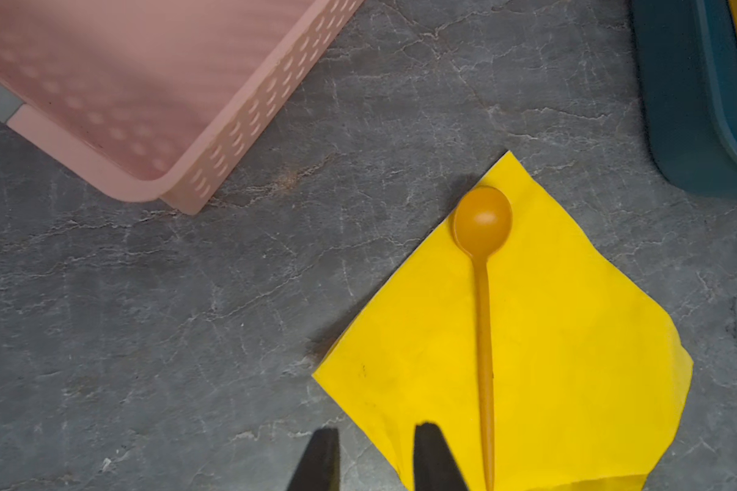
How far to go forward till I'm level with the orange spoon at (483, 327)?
Approximately 14.6 centimeters.
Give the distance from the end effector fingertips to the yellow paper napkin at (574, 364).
Approximately 23.2 centimeters.
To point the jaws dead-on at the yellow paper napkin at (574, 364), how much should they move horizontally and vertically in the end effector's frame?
14.0 centimeters right, 11.8 centimeters down.
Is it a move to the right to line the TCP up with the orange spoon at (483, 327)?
Yes.
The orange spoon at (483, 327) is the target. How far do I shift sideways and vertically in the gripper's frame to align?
7.7 centimeters right, 9.1 centimeters down.
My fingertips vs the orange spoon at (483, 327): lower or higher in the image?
Lower.
